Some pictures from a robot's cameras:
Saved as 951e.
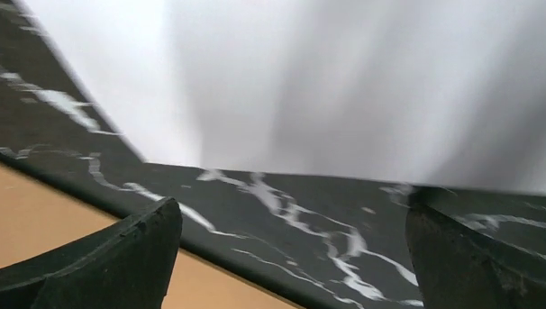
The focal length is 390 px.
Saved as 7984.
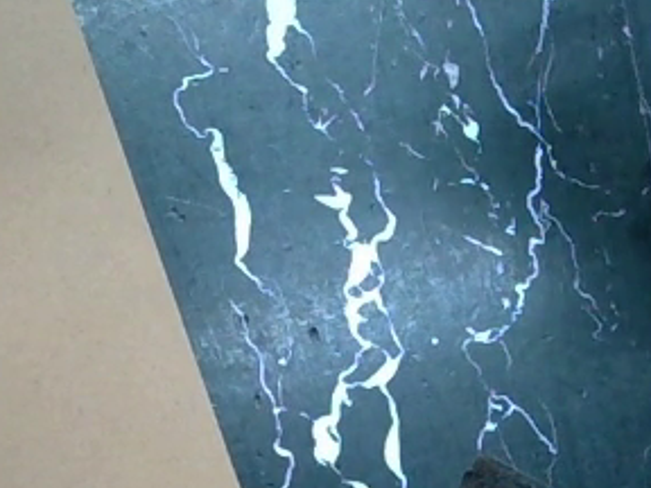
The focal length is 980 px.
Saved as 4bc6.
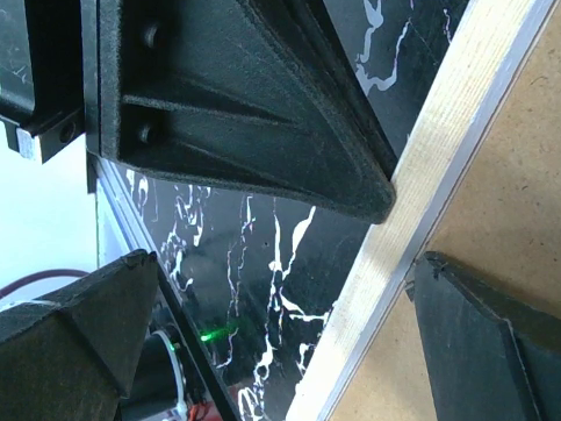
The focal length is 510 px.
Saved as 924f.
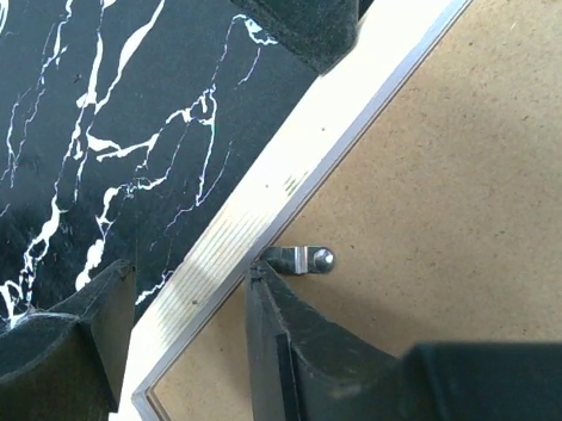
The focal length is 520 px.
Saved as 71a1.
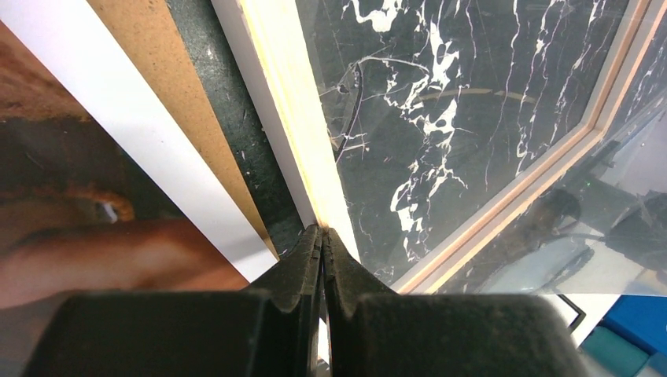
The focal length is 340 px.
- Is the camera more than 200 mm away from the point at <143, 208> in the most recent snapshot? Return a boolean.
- false
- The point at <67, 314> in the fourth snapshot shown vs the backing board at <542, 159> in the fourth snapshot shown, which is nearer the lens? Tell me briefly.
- The point at <67, 314> in the fourth snapshot shown.
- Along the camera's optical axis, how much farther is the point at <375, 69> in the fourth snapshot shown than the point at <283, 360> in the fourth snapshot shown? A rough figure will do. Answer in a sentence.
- It's 54 mm farther away.
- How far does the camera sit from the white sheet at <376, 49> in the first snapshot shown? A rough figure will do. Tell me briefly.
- 110 mm or so.
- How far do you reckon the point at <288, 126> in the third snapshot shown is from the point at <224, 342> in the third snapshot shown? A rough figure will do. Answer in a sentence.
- My estimate is 242 mm.
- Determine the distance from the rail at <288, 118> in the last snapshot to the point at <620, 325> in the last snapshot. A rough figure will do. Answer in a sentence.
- I get 2800 mm.
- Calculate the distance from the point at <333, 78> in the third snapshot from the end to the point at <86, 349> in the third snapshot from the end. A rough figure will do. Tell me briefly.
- About 88 mm.
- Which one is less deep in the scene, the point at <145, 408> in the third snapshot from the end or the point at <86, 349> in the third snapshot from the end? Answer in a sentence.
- It's the point at <86, 349> in the third snapshot from the end.
